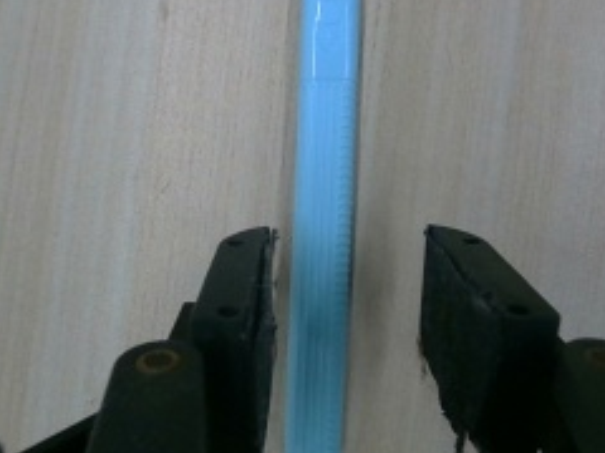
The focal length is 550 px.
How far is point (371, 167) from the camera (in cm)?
12.4
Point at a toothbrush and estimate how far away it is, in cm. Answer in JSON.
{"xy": [321, 260], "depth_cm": 11.9}
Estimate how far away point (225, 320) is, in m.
0.071
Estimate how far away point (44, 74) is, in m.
0.126
